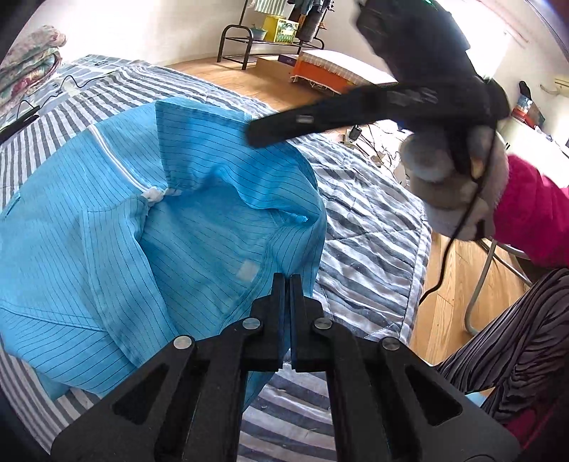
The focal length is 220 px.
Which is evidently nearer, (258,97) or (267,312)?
(267,312)

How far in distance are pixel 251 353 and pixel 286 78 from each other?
198.7 centimetres

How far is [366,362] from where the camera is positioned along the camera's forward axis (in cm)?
6.1

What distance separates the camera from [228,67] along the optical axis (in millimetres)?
1542

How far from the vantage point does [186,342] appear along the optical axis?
0.208 feet

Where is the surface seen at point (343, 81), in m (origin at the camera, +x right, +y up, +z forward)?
(0.443, 1.100, 1.357)

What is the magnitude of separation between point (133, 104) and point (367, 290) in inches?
19.96

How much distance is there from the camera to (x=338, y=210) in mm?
264

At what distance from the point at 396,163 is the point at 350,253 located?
122.7cm

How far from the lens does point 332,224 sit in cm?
24.9

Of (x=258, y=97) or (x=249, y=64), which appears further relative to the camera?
(x=249, y=64)

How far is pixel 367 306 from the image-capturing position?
0.650ft

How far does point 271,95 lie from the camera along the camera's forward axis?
132.9 cm

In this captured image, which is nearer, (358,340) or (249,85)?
(358,340)

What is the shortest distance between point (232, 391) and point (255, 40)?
91.02 inches

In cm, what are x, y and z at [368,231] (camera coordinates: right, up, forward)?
(10.3, -0.6, 25.7)

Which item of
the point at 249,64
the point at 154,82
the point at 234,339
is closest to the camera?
the point at 234,339

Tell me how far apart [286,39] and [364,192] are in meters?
2.496

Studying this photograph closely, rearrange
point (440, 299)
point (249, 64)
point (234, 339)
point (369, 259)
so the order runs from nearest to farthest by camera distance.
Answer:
point (234, 339)
point (369, 259)
point (440, 299)
point (249, 64)

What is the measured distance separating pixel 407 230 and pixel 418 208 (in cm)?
7.2

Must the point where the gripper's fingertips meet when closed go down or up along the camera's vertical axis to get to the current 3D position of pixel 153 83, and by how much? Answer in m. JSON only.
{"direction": "up", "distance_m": 0.384}

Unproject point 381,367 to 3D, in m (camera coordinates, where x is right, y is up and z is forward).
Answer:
(0.032, -0.046, 0.056)

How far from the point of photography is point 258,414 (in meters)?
0.120

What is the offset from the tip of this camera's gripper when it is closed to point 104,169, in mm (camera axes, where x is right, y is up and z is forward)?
(-200, 99, 47)

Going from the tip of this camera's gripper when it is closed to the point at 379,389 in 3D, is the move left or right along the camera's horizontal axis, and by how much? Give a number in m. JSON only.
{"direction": "right", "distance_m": 0.031}

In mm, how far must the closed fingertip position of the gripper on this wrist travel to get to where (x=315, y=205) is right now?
65

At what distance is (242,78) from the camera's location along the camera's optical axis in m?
1.431
